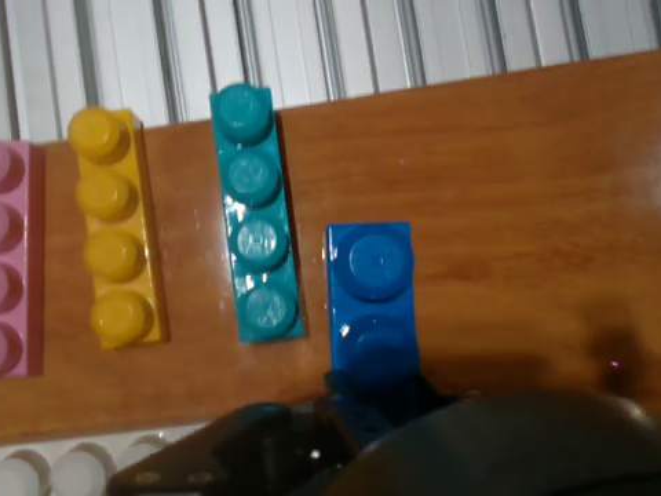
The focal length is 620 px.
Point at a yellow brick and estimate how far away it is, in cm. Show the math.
Position in the image: (128, 316)
Edges: (103, 109), (131, 344)
Size in pixels = √((131 − 103)² + (344 − 109)²) = 237 px
Real size ≈ 11.7 cm
Distance from the camera = focal length × real size / size in pixels = 620 × 11.7 / 237 = 30.6 cm
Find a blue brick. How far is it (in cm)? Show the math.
Position in the image: (245, 130)
Edges: (240, 84), (271, 339)
Size in pixels = √((271 − 240)² + (339 − 84)²) = 257 px
Real size ≈ 11.9 cm
Distance from the camera = focal length × real size / size in pixels = 620 × 11.9 / 257 = 28.7 cm
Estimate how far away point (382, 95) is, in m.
0.344
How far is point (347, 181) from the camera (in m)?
0.341
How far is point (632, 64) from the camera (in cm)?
34.1
